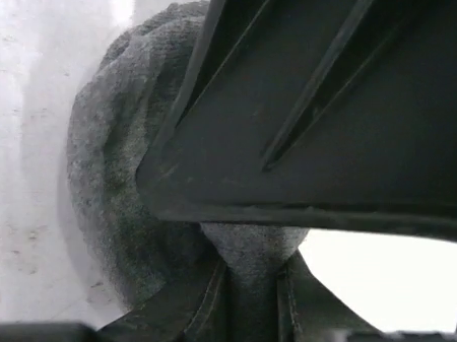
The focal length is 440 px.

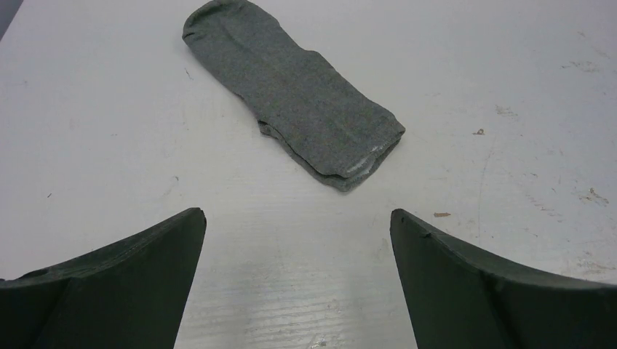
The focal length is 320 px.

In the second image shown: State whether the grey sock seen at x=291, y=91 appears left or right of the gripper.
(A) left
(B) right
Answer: A
